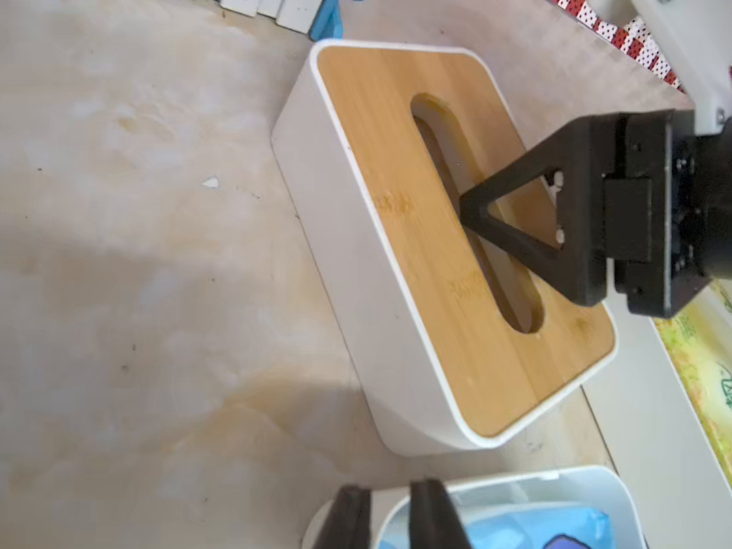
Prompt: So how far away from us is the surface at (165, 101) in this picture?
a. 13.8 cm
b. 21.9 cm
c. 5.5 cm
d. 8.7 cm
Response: b

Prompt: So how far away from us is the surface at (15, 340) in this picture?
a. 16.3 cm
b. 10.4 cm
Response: a

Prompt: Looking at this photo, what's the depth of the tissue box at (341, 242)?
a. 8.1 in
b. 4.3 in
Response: a

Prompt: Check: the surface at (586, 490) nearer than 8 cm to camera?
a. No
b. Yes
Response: a

